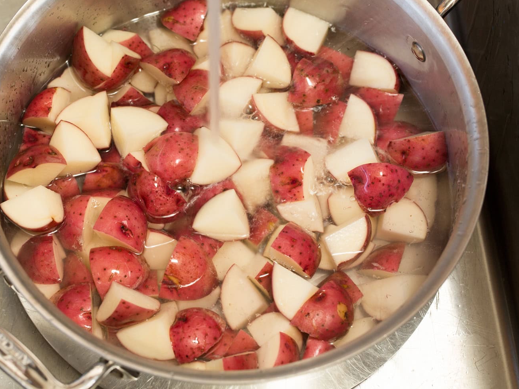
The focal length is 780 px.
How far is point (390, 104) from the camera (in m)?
0.581
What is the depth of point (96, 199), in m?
0.539
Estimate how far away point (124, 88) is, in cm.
59.3
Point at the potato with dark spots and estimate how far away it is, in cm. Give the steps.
Position in the image: (188, 273)
Endpoints: (181, 299), (196, 242)
Apparent span = sqrt((196 - 181)**2 + (299 - 242)**2) = 59 px
Real span ~ 3.9 cm
Depth = focal length * real span / apparent span = 780 * 3.9 / 59 = 51.6 cm
